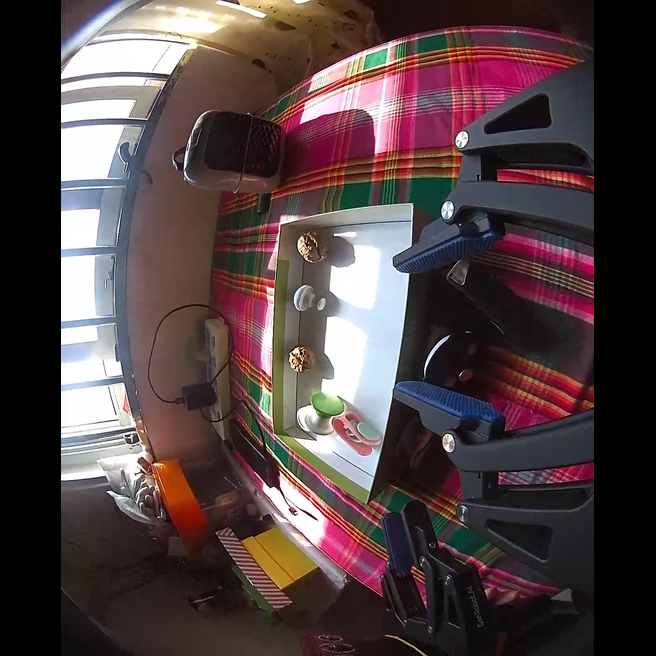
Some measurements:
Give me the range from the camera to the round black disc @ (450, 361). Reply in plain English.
0.144 m or so.

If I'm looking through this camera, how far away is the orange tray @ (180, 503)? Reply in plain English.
About 0.362 m.

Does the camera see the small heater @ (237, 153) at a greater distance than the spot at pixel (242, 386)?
no

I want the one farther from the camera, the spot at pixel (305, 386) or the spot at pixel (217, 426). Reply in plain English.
The spot at pixel (217, 426) sits farther back.

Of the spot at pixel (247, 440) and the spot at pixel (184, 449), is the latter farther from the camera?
yes

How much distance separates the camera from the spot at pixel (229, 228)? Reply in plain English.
Approximately 0.415 m.

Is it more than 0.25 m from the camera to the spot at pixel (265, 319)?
yes

